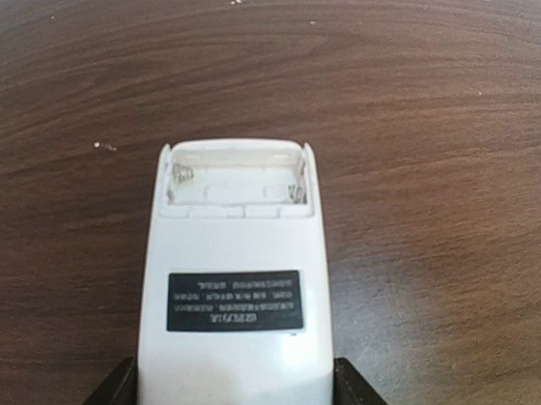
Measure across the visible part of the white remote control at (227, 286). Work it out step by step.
True span ≈ 5.2 cm
Opposite edges: (143, 286), (329, 286)
Apparent span = 329 − 143 = 186 px
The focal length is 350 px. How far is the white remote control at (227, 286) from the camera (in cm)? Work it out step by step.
Depth = focal length × true span ÷ apparent span = 350 × 5.2 ÷ 186 = 9.8 cm
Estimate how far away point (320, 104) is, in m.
0.154
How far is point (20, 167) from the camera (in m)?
0.153
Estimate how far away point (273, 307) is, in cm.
9.0
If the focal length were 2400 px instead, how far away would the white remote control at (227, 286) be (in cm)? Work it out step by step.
Depth = focal length × true span ÷ apparent span = 2400 × 5.2 ÷ 186 = 67.1 cm
